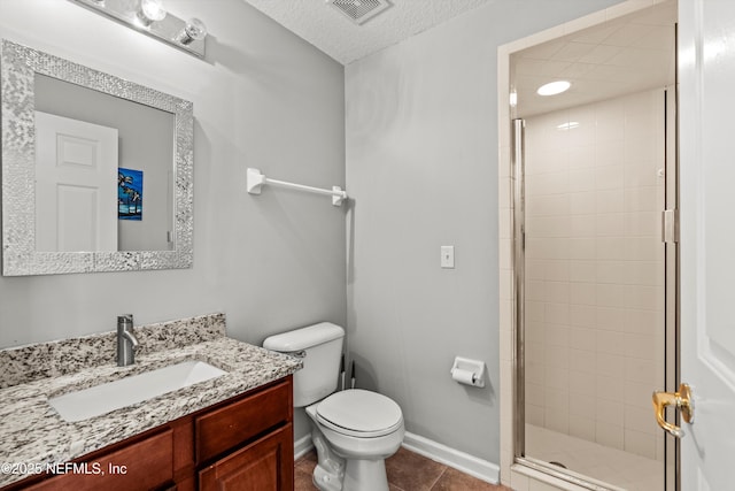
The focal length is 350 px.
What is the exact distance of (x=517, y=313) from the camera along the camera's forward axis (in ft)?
5.71

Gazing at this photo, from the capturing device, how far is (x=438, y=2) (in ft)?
5.78

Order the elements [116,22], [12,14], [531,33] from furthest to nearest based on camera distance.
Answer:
[531,33], [116,22], [12,14]

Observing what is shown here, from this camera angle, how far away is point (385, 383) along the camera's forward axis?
2160 millimetres

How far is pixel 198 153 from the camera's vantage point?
1545mm

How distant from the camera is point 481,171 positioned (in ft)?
5.90

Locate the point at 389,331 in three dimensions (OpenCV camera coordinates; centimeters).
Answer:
(13, 52, 213)

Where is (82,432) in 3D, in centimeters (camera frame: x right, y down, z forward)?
(-64, 42, 80)

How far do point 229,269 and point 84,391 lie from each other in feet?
2.28

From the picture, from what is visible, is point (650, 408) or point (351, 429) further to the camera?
point (650, 408)

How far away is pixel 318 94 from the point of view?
2129 mm

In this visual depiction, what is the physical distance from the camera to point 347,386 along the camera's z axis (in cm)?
229

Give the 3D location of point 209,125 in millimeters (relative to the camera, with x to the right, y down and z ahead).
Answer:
(-708, -536, 1588)

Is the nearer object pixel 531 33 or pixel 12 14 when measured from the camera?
pixel 12 14

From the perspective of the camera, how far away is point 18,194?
1.10 m

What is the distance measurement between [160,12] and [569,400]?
275 cm

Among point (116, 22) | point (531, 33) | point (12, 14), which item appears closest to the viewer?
point (12, 14)

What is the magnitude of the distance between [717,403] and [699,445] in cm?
12

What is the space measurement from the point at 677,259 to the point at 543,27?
1.18m

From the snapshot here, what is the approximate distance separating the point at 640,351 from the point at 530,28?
5.61 ft

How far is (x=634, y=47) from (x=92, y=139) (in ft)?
7.27

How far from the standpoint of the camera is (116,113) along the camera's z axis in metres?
1.31
